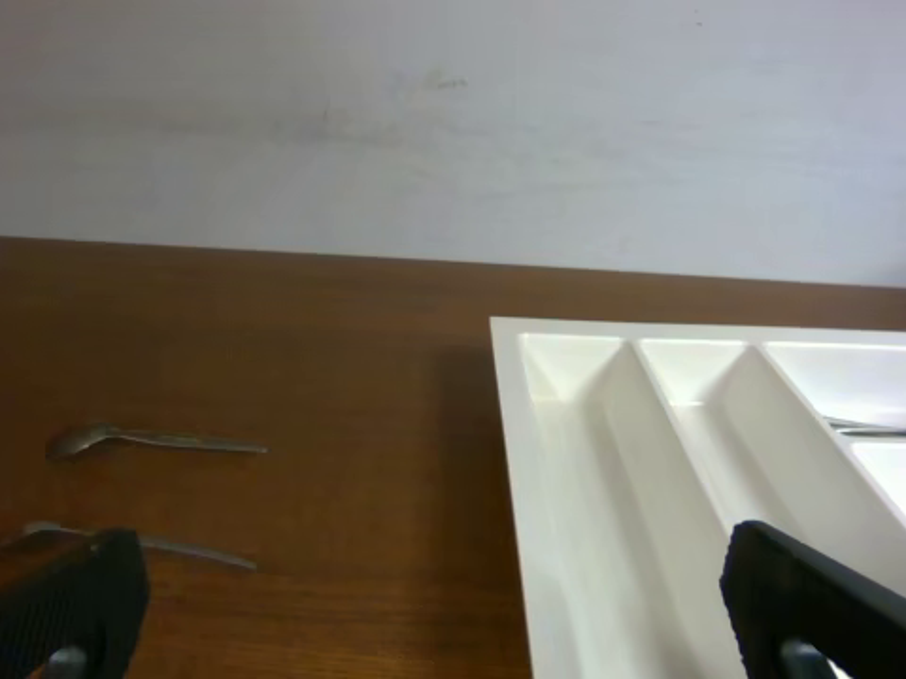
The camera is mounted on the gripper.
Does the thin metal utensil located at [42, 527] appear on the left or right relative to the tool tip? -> left
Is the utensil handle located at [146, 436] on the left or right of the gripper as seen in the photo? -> left
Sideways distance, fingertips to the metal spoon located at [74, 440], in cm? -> 22.1 cm left
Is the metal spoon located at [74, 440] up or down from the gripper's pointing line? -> down
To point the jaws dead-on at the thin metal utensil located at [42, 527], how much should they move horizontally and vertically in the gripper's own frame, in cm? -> 20.3 cm left, 15.0 cm down
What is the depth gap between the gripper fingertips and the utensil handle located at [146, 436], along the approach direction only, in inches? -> 9.4 in
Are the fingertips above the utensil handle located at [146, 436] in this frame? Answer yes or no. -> no
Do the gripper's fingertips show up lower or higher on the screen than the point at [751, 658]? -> higher
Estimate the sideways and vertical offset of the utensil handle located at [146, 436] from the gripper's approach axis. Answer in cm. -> 18.0 cm left, 14.5 cm down
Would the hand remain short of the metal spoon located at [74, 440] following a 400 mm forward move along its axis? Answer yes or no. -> no
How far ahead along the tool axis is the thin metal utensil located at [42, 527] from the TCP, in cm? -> 16.6 cm
